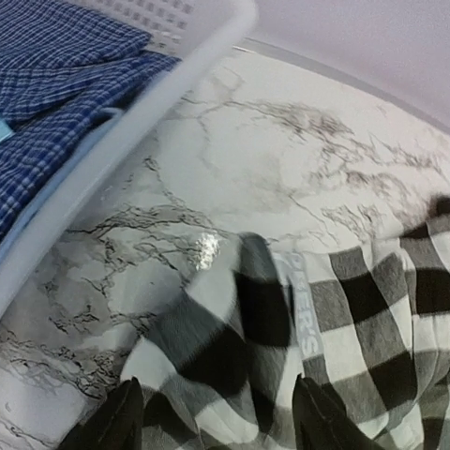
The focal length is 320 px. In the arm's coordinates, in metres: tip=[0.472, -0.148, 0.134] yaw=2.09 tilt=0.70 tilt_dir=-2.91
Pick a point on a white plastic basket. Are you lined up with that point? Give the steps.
White plastic basket: at (195, 30)
Where the gripper would land if lowered straight down: (177, 347)
Gap right in the image: about 0.000 m
Gap up in the image: about 0.212 m
Image right, in the arm's axes = (cos(yaw), sin(yaw)) = (cos(2.09), sin(2.09)) = (-0.496, 0.868)
Image up, in the arm's axes = (-sin(yaw), cos(yaw)) = (-0.868, -0.496)
Move = gap right * image right + gap up * image up = 0.000 * (-0.496, 0.868) + 0.212 * (-0.868, -0.496) = (-0.184, -0.105) m
Target = tip + move = (0.472, -0.148) + (-0.184, -0.105) = (0.288, -0.253) m
Distance to move = sqrt((-0.184)^2 + (-0.105)^2) = 0.212 m
Lined up (within 0.02 m)? 0.212 >= 0.02, so no
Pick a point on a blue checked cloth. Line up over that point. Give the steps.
Blue checked cloth: at (41, 63)
Where the gripper would land if lowered straight down: (177, 347)
Gap right in the image: about -0.104 m
Gap up in the image: about 0.181 m
Image right, in the arm's axes = (cos(yaw), sin(yaw)) = (cos(2.09), sin(2.09)) = (-0.496, 0.868)
Image up, in the arm's axes = (-sin(yaw), cos(yaw)) = (-0.868, -0.496)
Move = gap right * image right + gap up * image up = -0.104 * (-0.496, 0.868) + 0.181 * (-0.868, -0.496) = (-0.106, -0.180) m
Target = tip + move = (0.472, -0.148) + (-0.106, -0.180) = (0.366, -0.328) m
Distance to move = sqrt((-0.106)^2 + (-0.180)^2) = 0.209 m
Lined up before the move (within 0.02 m)? 0.209 >= 0.02, so no
